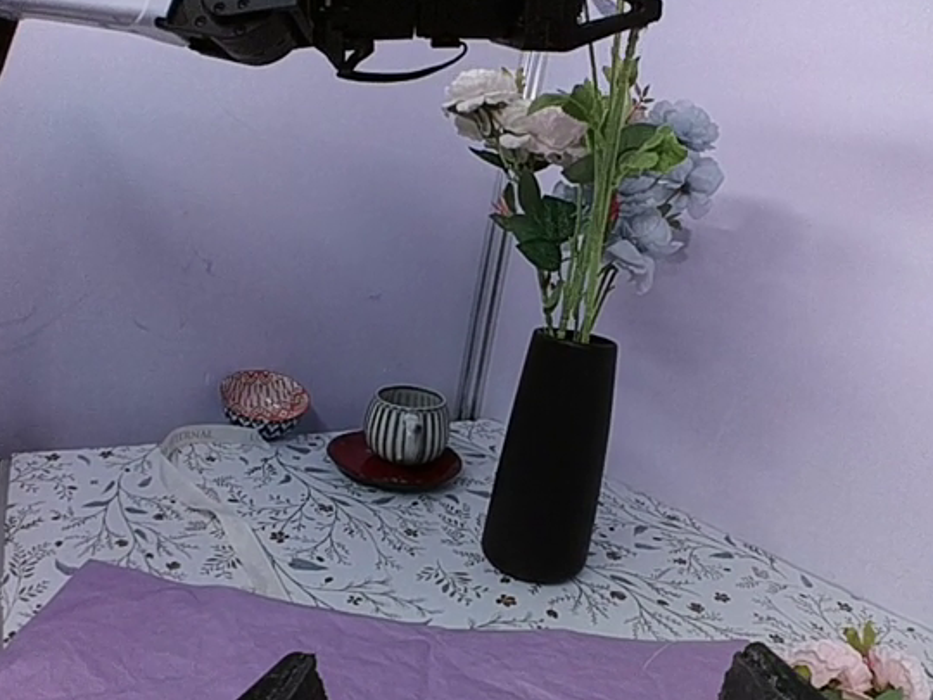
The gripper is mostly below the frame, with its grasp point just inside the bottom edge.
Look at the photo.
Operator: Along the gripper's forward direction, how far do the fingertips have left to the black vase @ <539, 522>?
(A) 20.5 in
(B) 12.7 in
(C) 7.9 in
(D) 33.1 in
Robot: B
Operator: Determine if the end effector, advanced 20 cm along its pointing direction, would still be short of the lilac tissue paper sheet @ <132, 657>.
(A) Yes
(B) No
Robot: B
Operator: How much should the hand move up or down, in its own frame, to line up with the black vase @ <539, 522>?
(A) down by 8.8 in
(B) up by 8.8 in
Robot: A
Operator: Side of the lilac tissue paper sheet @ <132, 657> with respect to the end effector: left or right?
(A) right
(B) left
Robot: B
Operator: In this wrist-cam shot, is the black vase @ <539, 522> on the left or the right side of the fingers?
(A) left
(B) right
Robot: B
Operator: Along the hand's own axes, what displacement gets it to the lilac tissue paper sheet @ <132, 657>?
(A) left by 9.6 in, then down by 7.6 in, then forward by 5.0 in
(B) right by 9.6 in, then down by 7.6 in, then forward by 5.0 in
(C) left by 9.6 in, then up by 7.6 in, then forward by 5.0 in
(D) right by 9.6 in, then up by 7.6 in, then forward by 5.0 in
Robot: A
